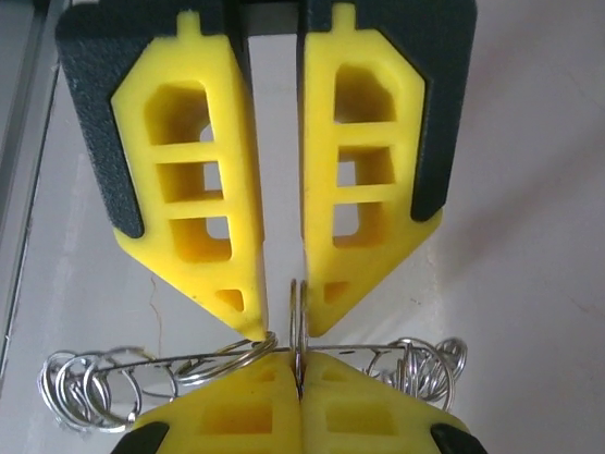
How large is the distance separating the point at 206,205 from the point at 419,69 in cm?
4.4

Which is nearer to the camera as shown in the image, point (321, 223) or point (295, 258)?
point (321, 223)

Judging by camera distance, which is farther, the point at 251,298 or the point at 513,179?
the point at 513,179

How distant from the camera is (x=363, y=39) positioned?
0.223 feet

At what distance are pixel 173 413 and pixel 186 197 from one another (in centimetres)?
3.9

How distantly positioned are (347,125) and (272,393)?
0.05m

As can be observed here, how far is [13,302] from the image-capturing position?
224 millimetres

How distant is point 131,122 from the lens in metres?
0.07

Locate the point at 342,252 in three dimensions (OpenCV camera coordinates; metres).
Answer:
(0.008, 0.005, 0.083)

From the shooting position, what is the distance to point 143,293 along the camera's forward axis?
23.7cm

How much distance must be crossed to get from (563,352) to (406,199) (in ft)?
0.85

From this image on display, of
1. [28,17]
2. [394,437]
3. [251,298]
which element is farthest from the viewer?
[28,17]

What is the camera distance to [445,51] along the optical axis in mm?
70

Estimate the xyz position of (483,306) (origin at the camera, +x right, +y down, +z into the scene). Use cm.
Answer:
(11.5, 5.1, 27.4)

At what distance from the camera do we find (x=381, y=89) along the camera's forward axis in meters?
0.07

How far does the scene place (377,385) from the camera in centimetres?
7.6

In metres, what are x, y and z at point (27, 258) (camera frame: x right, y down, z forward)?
(-0.151, 0.017, 0.230)

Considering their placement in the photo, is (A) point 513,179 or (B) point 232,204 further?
(A) point 513,179

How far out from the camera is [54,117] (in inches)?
9.97

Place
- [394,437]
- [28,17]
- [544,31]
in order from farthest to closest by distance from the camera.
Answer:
[544,31] → [28,17] → [394,437]

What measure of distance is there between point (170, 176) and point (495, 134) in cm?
29.0

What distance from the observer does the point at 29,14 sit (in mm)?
268
